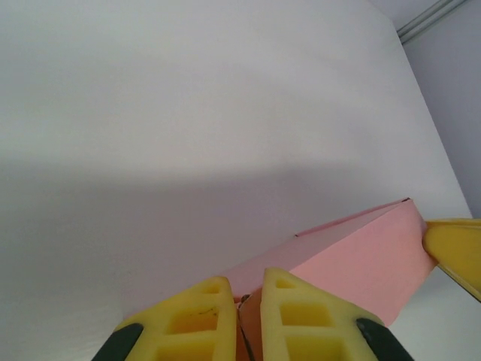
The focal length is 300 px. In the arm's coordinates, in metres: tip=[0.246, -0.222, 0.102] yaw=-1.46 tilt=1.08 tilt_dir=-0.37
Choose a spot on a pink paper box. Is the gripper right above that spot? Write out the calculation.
Pink paper box: pixel (366, 257)
Where the gripper would land: (131, 300)
Error right in the picture ≈ 0.069 m
Error up in the picture ≈ 0.016 m
Picture right, in the arm's axes = (cos(yaw), sin(yaw)) = (cos(-1.46), sin(-1.46)) = (0.111, -0.994)
Picture up, in the arm's axes = (-sin(yaw), cos(yaw)) = (0.994, 0.111)
Move = error right × picture right + error up × picture up = 0.069 × (0.111, -0.994) + 0.016 × (0.994, 0.111) = (0.024, -0.067) m
Target = tip + move = (0.246, -0.222) + (0.024, -0.067) = (0.270, -0.289) m
Distance to move = √(0.024² + (-0.067)²) = 0.071 m
Lined up (within 0.02 m)? 0.071 ≥ 0.02, so no
